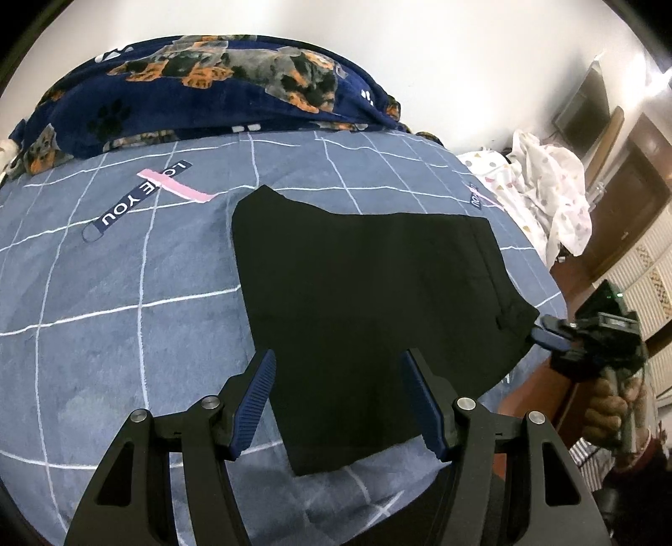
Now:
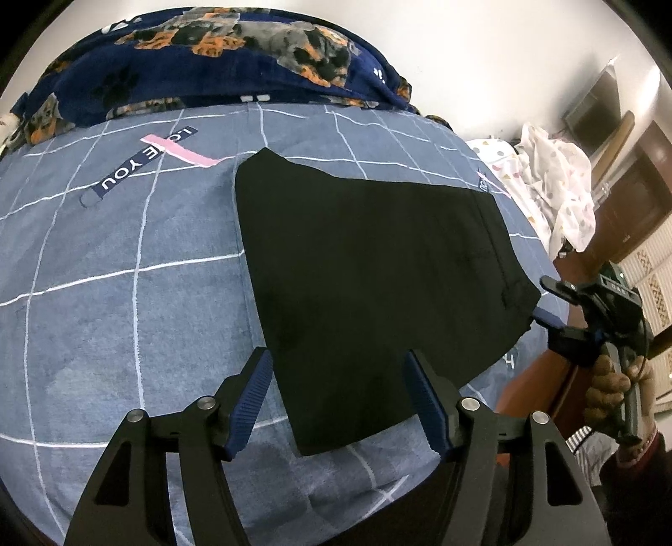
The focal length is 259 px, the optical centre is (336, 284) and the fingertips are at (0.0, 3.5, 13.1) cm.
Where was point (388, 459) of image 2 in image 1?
[382, 476]
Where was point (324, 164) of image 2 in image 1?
[316, 194]
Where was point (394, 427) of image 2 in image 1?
[388, 449]
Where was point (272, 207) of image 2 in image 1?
[265, 242]
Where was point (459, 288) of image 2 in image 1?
[450, 311]
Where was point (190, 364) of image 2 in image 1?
[192, 393]
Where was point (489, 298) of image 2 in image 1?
[484, 321]
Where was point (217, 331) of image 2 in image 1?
[216, 363]
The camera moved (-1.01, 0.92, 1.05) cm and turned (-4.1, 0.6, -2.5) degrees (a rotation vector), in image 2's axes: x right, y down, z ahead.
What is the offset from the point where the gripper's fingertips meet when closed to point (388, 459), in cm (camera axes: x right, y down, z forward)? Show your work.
Same point in image 1: (382, 476)
Lens distortion: too large to triangulate
Estimated depth: about 13.6 cm
Right of the camera: about 3.3 cm
Down from the camera: about 11.2 cm
Offset = (right, down, depth) - fingertips = (3.3, 11.2, 13.6) - (0.0, 3.5, 13.1) = (3.3, 7.7, 0.5) cm
Would the fingertips close on that exact spot? no
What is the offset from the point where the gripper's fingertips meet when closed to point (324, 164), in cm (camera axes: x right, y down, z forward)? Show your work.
Same point in image 1: (316, 194)
Lens distortion: small
Corrected for the turn = (316, 194) rotated by (4.1, -0.6, 2.5) degrees = (317, 172)
Parallax in y = 172 - 164 = 8 px, too small to triangulate
Estimated depth: about 28.5 cm
Right of the camera: about -1.4 cm
Down from the camera: about -14.3 cm
Offset = (right, down, depth) - fingertips = (-1.4, -14.3, 28.5) - (0.0, 3.5, 13.1) = (-1.4, -17.8, 15.4) cm
Would the fingertips close on that exact spot? no
